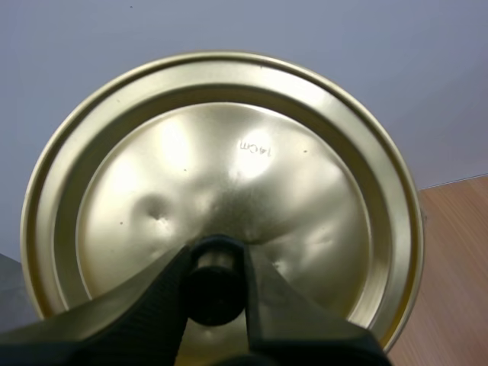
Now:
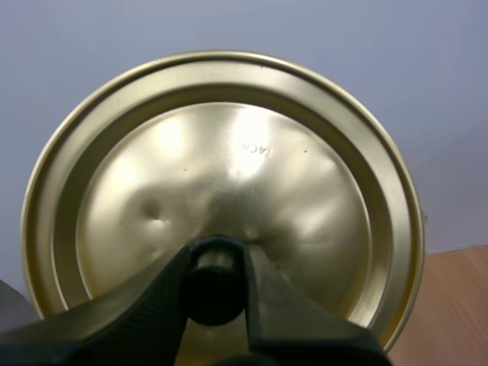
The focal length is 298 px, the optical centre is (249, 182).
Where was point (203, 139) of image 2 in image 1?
moved
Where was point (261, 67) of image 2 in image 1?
moved
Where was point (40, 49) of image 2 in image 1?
out of view
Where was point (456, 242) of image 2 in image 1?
[463, 174]
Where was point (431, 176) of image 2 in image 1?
[457, 98]
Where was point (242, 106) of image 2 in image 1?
moved
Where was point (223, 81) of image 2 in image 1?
moved
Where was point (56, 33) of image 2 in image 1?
out of view
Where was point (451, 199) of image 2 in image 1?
[470, 126]
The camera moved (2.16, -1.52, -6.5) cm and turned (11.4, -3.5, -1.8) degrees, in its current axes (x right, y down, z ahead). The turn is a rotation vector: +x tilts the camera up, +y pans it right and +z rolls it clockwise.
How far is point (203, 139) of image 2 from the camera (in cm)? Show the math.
Match in image 1: it moved, so can't triangulate
Estimated depth ≈ 14.6 cm
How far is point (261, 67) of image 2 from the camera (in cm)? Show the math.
Match in image 1: it moved, so can't triangulate
Estimated depth ≈ 14.0 cm
